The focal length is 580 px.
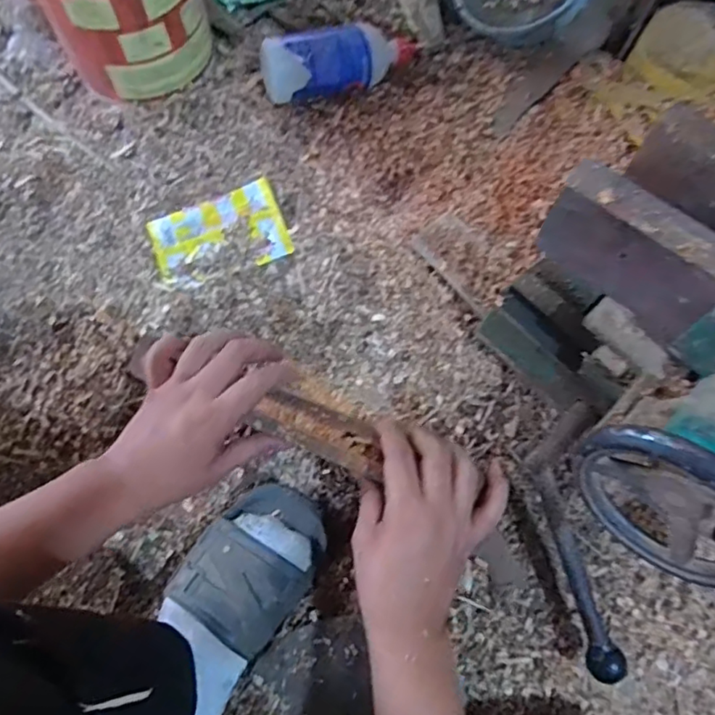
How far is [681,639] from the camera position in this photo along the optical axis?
51.9 cm

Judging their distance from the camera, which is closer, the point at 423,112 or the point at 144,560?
the point at 144,560

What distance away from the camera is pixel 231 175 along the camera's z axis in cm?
70.9

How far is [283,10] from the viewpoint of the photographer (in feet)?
2.636

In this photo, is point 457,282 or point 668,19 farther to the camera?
point 668,19

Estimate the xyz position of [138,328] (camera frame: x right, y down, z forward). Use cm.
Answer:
(-23.6, -3.1, 62.6)

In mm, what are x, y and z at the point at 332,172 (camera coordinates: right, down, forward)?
(-30, -223, 700)

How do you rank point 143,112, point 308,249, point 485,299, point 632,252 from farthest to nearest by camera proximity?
1. point 143,112
2. point 308,249
3. point 485,299
4. point 632,252

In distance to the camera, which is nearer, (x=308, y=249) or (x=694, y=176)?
(x=694, y=176)

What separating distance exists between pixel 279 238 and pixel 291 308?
81mm

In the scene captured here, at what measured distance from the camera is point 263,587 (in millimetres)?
513

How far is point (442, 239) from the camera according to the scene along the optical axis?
0.624 meters

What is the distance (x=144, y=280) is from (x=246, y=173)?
0.183 meters

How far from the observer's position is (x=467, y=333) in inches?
23.91

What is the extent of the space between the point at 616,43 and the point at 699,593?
662mm

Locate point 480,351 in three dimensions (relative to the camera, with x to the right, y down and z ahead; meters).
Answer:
(0.128, -0.006, 0.602)

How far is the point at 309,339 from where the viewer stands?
65.5 centimetres

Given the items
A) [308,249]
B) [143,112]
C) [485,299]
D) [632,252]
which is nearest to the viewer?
[632,252]

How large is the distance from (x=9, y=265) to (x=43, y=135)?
0.597 feet

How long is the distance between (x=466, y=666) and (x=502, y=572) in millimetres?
86

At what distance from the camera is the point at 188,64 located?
2.395ft

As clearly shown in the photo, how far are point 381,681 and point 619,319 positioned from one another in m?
0.314

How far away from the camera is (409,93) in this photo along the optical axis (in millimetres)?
743
